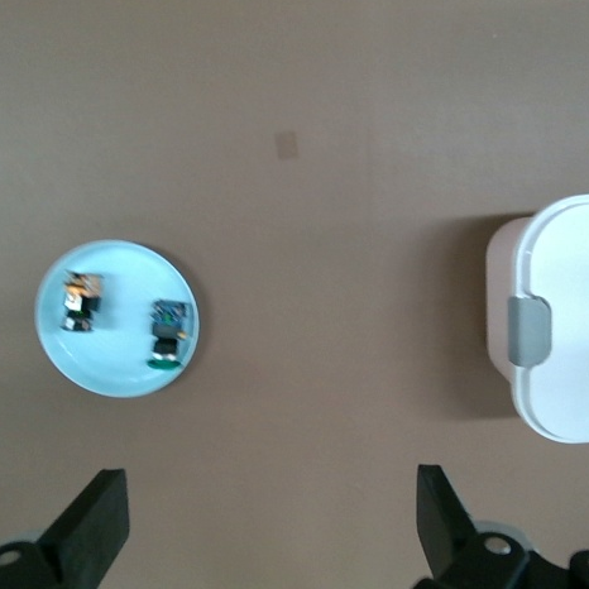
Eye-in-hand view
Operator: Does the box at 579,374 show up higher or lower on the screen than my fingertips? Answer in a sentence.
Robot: In the image, the box at 579,374 appears higher than the fingertips.
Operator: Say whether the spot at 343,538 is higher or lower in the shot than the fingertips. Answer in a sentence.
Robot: In the shot, the spot at 343,538 appears lower than the fingertips.
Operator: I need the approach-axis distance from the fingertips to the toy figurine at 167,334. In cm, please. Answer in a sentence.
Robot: The fingertips would come level with the toy figurine at 167,334 after a forward move of 39.6 cm.
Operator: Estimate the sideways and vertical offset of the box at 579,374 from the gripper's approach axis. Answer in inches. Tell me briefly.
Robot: Go 10.4 in to the right and 1.6 in down.
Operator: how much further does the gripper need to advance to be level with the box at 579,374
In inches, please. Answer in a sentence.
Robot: Along the tool axis, the box at 579,374 sits beyond the tool tip by 11.3 in.
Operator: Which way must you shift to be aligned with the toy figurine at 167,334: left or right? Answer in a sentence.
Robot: With the gripper as reference, the toy figurine at 167,334 sits to the left.
